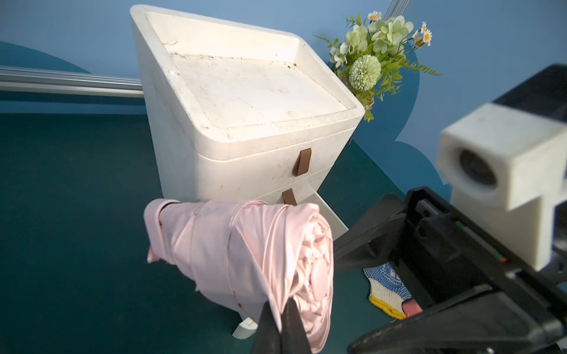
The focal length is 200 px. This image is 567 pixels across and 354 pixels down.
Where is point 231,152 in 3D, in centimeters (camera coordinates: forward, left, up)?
(17.7, 4.4, 3.2)

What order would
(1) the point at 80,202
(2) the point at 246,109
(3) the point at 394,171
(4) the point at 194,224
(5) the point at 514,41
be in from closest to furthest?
(4) the point at 194,224 < (2) the point at 246,109 < (1) the point at 80,202 < (5) the point at 514,41 < (3) the point at 394,171

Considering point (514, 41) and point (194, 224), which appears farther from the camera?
point (514, 41)

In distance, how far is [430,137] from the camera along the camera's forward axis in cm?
59.5

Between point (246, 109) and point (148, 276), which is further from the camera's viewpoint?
point (148, 276)

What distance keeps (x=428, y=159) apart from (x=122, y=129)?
0.830 m

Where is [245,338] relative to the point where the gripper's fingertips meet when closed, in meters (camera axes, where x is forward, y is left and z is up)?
(0.194, 0.050, -0.151)

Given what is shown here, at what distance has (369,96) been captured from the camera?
462mm

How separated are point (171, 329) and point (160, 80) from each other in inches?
11.40

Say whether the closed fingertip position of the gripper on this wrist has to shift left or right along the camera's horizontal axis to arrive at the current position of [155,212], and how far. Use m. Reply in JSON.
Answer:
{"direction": "left", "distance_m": 0.081}

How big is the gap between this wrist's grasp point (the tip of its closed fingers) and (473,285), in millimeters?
111

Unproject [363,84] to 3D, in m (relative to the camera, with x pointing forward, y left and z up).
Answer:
(0.420, -0.178, 0.210)

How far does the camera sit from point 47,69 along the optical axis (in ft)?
1.305

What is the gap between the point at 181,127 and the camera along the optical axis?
183 mm

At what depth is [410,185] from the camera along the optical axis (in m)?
0.667

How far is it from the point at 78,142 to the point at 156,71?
0.353m

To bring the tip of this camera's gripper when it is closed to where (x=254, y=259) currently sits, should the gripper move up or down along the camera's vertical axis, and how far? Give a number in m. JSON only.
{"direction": "up", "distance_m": 0.025}

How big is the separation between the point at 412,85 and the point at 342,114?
0.501 metres

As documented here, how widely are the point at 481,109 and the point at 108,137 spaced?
57.7cm

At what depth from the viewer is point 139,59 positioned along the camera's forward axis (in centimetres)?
22.1

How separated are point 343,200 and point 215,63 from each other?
0.411 meters

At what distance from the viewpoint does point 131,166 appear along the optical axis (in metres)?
0.403

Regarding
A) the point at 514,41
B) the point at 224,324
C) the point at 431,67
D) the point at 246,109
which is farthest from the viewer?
the point at 431,67

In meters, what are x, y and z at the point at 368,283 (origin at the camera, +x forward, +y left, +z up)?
(0.403, -0.179, -0.177)

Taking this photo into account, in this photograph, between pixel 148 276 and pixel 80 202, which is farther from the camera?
pixel 80 202

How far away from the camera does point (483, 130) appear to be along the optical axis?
0.251ft

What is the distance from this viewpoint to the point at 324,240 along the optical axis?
94mm
